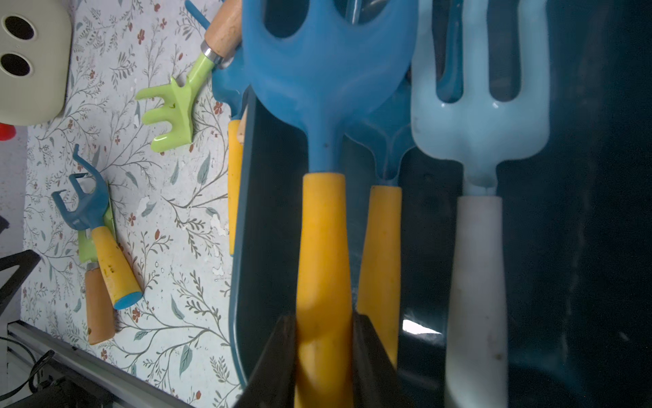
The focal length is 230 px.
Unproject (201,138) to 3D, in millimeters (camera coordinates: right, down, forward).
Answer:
(-121, -57, 227)

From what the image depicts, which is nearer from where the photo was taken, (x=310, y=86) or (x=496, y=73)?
(x=310, y=86)

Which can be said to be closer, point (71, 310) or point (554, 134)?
point (554, 134)

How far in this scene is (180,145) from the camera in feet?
0.757

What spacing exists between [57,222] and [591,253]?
24.35 inches

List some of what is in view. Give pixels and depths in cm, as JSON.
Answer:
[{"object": "blue rake", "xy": [328, 70], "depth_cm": 8.9}, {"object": "light blue fork", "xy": [479, 105], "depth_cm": 11.3}, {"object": "dark teal storage box", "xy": [247, 212], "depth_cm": 11.4}]

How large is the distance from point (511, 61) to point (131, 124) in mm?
377

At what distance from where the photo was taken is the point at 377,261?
0.119 metres

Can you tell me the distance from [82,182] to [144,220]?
174mm

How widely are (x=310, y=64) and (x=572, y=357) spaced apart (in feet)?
0.548

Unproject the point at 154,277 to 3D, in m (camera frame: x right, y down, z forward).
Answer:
(-0.188, 0.081, 0.253)

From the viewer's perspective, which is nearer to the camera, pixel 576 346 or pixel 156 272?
pixel 576 346

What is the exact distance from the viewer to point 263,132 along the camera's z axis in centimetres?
11.8

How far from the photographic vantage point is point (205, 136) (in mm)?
225

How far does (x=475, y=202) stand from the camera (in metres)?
0.101

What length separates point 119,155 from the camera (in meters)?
0.296

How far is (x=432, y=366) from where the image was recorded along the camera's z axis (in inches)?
5.04

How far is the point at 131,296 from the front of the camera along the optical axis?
248 millimetres
